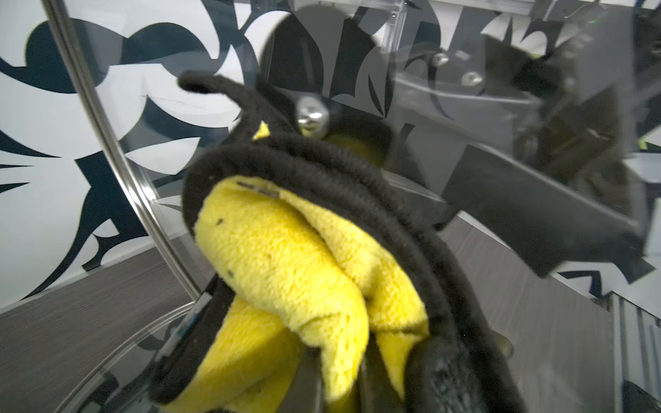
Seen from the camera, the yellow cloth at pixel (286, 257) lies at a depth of 74 mm.
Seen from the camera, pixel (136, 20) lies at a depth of 315 mm.
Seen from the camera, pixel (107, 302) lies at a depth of 370 mm.
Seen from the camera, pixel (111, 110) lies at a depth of 342 mm.
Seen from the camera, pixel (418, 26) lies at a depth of 608 mm.
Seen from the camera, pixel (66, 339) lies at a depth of 328 mm.
